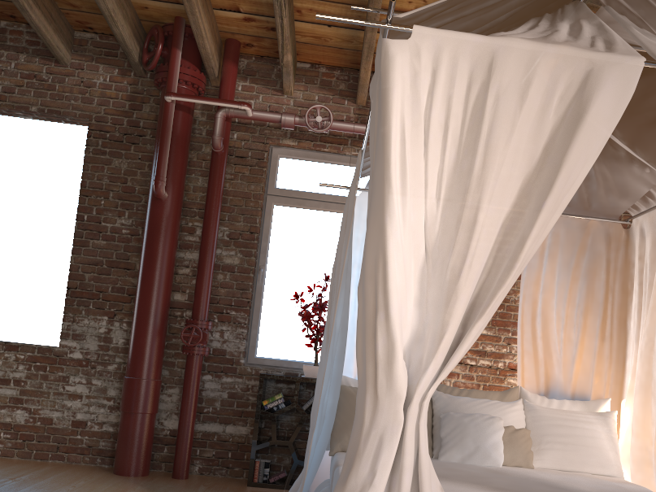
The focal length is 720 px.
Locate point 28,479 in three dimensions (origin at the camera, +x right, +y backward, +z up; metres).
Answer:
(-1.99, -4.85, -1.56)

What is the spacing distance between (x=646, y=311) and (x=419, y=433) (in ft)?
8.47

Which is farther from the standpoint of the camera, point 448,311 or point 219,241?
point 219,241

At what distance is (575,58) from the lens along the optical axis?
93.3 inches

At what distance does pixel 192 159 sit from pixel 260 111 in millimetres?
741

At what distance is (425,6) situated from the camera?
7.92ft

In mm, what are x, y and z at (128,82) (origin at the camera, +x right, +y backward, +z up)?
(-1578, -6026, 1277)

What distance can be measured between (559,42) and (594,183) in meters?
2.07

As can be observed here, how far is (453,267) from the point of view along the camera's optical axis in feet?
7.45

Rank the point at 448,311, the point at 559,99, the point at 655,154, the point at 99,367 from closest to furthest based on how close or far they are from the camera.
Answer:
the point at 448,311, the point at 559,99, the point at 655,154, the point at 99,367

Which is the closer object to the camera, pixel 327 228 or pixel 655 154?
pixel 655 154

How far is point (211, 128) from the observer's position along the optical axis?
598cm

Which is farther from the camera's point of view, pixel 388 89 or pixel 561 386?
pixel 561 386

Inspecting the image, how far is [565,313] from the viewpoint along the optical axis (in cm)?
449

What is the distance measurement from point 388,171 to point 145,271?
3.60 meters

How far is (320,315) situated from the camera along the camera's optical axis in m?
5.44

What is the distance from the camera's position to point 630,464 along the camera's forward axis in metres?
3.96

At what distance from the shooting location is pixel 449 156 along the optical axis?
2.36 meters

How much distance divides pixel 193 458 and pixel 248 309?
4.06ft

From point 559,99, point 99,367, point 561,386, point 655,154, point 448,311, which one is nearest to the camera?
point 448,311

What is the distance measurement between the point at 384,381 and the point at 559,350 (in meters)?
2.58

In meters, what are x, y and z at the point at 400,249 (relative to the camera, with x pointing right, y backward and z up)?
(0.23, -2.24, -0.01)

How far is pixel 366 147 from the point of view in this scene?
3.75 meters
